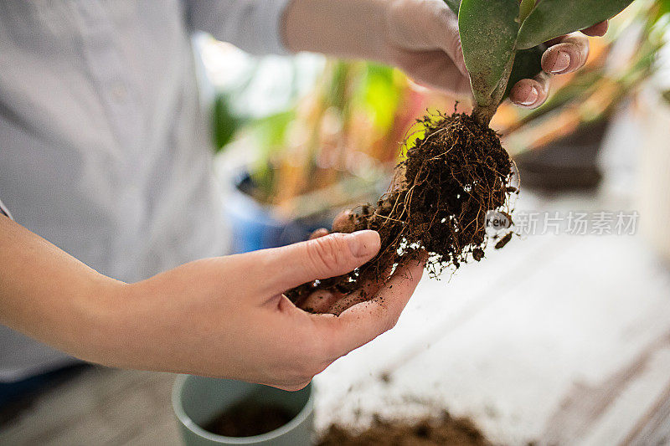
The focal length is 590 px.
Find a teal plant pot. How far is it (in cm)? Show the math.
Position in the image: (226, 395)
Edges: (172, 403), (313, 422)
Size in pixels = √((313 − 172)² + (422 − 403)²) = 142 px
Physical size ≈ 10.5 cm
Depth = focal length × physical size ÷ size in pixels = 590 × 10.5 ÷ 142 = 43.6 cm
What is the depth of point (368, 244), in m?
0.372
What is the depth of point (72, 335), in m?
0.363
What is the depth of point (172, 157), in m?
0.600
